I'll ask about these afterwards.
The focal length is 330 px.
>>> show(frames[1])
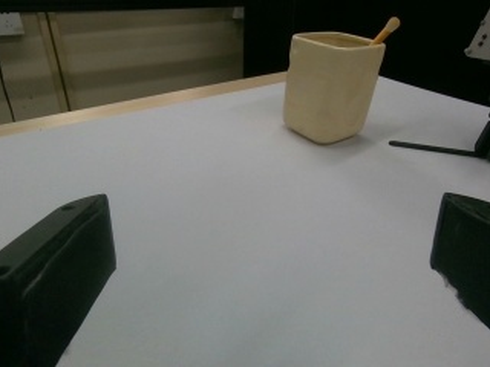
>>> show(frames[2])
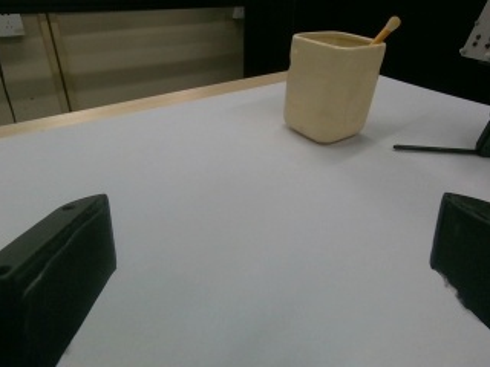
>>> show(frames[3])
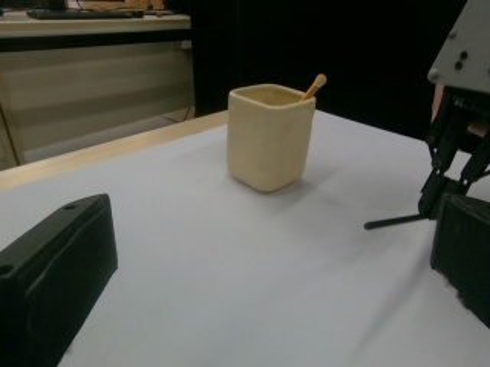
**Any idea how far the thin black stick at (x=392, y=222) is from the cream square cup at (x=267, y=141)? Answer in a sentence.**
It's about 6.5 inches.

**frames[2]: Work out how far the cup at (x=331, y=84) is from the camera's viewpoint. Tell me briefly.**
About 13.8 inches from the camera.

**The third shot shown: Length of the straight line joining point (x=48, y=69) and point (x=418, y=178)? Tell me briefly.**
Around 56.5 inches.

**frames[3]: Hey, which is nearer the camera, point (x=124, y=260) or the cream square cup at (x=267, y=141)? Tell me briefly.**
Point (x=124, y=260).

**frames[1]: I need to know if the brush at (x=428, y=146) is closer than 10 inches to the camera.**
no

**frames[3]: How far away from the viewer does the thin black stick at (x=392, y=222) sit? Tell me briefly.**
Around 14.5 inches.

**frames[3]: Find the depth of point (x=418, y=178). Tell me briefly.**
Roughly 18.5 inches from the viewpoint.

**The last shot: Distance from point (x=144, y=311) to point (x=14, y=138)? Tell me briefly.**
approx 55.8 inches

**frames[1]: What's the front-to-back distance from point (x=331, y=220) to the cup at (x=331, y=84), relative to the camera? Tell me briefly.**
2.8 inches.

